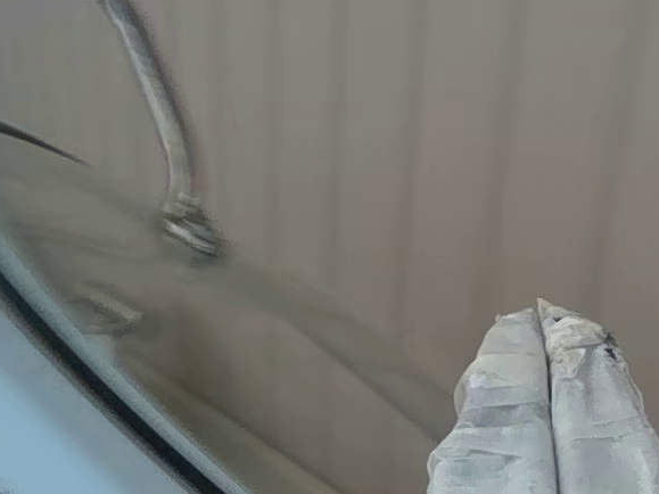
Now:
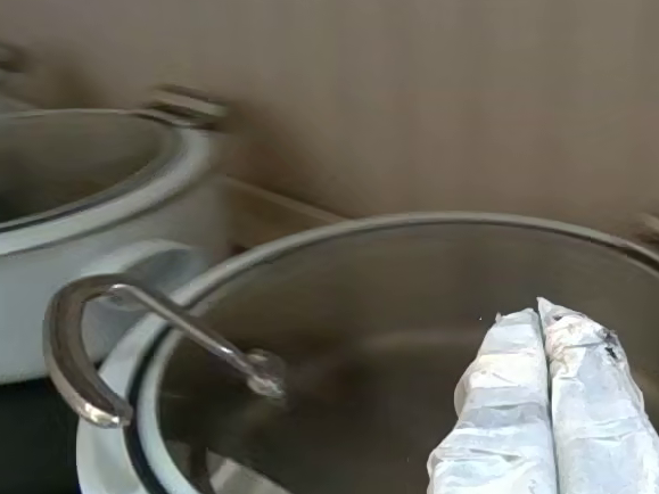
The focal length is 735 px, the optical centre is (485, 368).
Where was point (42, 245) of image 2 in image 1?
out of view
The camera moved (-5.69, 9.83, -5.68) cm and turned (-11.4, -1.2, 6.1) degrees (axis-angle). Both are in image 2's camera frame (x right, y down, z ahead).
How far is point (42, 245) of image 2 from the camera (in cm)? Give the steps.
Match in image 1: out of view, so can't triangulate
Estimated depth ≈ 49.1 cm
